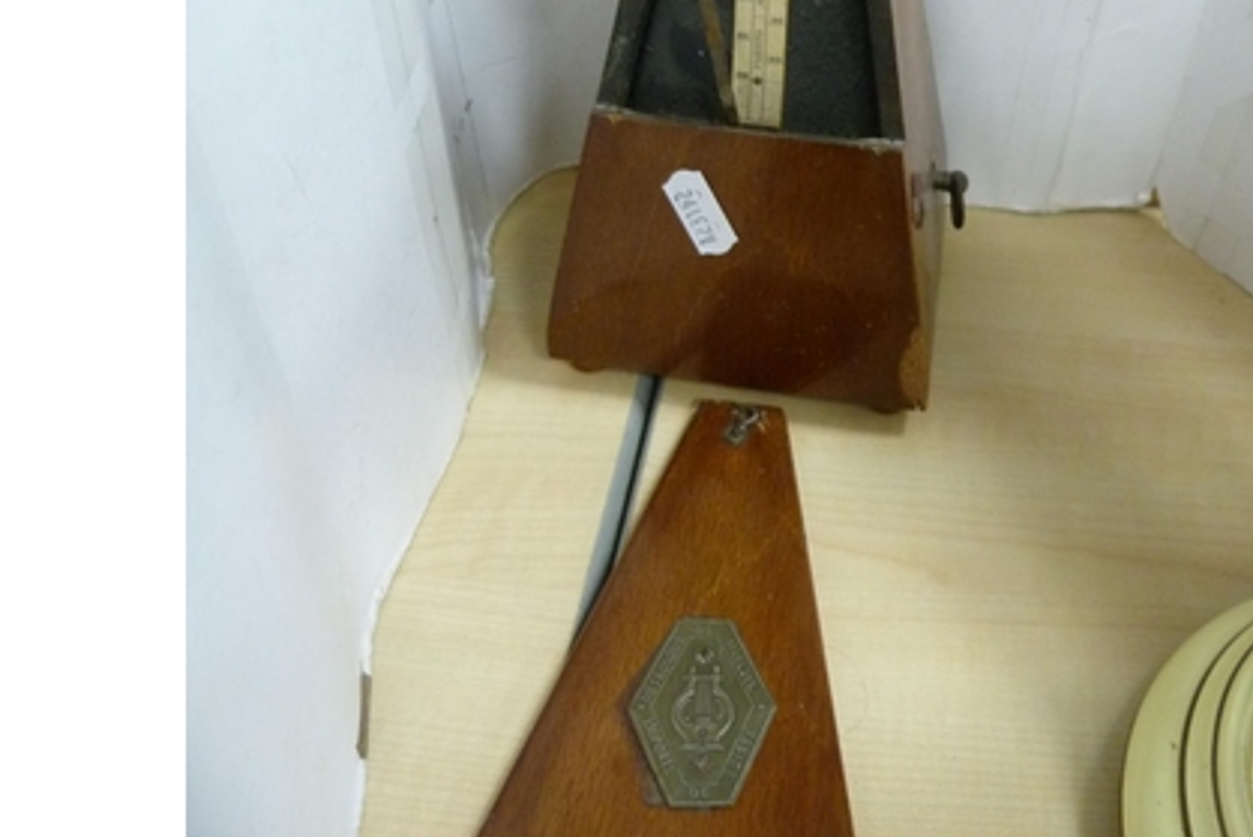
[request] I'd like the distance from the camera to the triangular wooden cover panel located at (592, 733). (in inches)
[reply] roughly 19in
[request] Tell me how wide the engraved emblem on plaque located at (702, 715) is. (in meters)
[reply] roughly 0.04m
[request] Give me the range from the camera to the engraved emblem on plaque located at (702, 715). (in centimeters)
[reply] roughly 48cm
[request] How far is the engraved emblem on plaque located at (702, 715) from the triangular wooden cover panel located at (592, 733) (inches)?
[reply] roughly 1in
